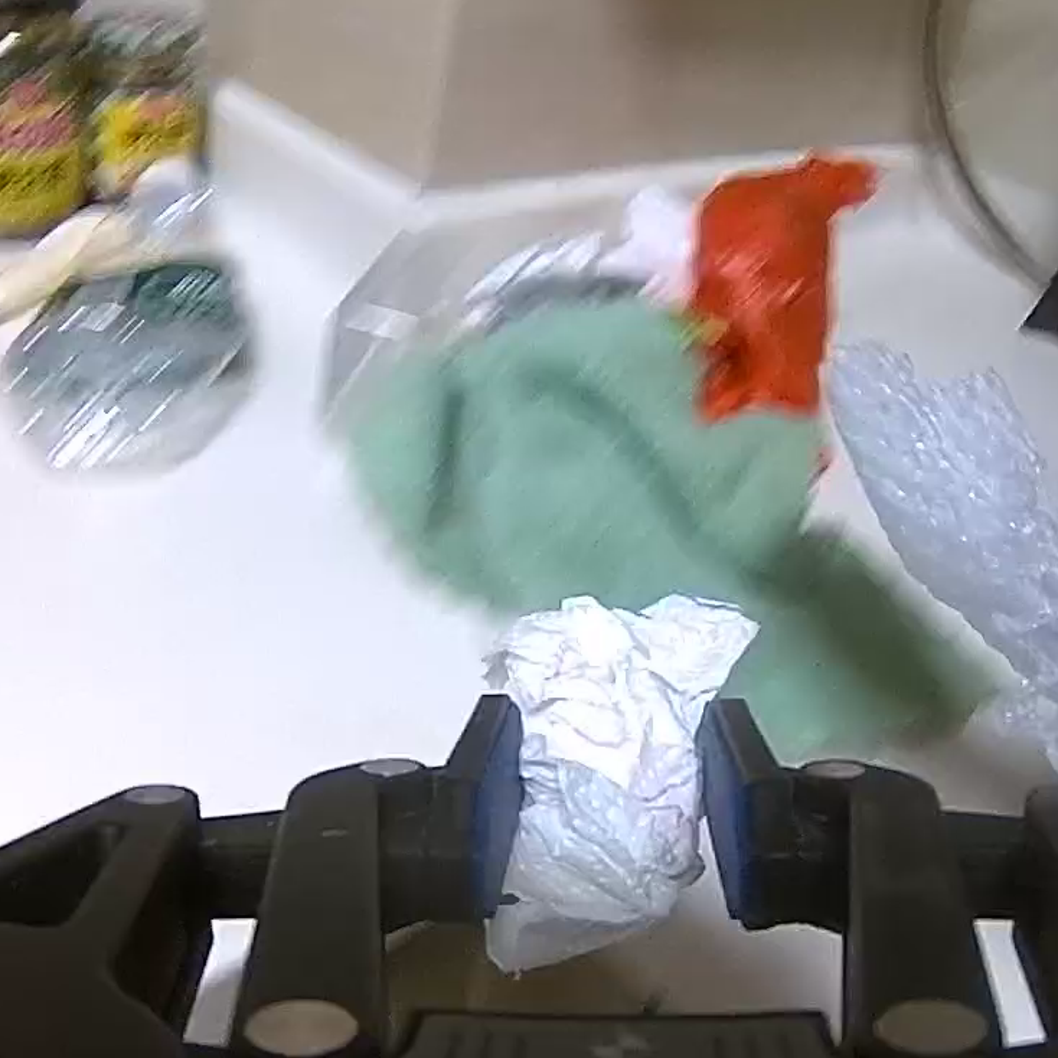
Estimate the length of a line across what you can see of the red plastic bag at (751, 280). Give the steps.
Physical size ≈ 6.3 cm
Edges: (687, 264), (832, 302)
Size in pixels = √((832 - 687)² + (302 - 264)²) = 150 px
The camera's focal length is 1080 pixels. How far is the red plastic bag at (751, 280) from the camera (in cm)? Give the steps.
Distance from the camera = focal length · physical size / size in pixels = 1080 · 6.3 / 150 = 45.4 cm
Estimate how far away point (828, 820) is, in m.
0.100
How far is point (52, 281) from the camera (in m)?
0.418
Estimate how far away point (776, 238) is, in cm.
43.1
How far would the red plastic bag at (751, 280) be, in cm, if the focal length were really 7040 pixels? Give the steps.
Distance from the camera = focal length · physical size / size in pixels = 7040 · 6.3 / 150 = 295.7 cm
